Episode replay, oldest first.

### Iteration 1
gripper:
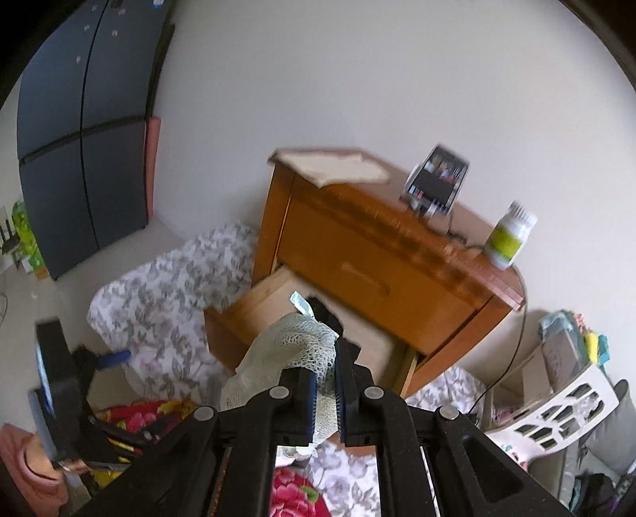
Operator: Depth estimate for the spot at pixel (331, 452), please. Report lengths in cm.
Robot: 48.0
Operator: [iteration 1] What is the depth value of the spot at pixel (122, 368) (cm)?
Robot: 44.0
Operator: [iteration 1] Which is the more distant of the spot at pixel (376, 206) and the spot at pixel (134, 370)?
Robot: spot at pixel (134, 370)

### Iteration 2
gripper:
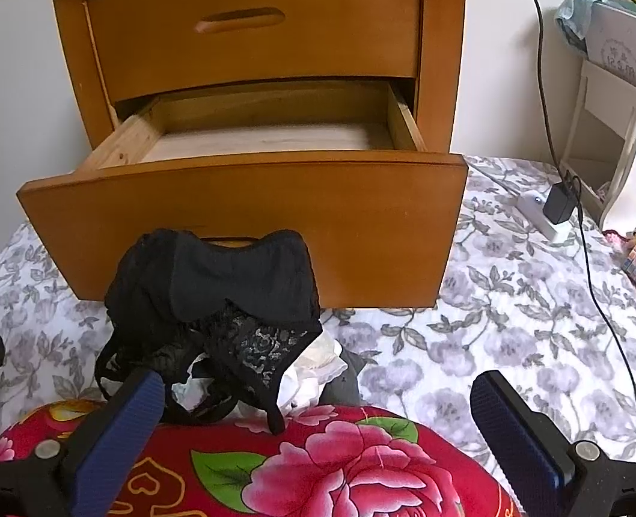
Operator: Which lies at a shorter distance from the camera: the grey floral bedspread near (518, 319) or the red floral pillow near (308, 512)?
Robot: red floral pillow
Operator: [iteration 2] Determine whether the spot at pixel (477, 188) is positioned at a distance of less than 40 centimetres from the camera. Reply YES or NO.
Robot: NO.
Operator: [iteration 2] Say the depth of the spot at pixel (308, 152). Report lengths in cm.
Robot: 23.9
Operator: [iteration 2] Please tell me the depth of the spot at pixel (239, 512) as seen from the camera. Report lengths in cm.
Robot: 15.8
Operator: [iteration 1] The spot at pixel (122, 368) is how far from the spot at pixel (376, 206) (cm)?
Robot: 68.7
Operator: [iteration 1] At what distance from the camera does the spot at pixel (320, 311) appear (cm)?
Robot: 53.3
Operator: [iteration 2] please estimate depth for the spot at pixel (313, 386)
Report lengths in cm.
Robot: 29.2
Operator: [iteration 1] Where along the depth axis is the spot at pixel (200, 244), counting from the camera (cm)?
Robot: 85.6
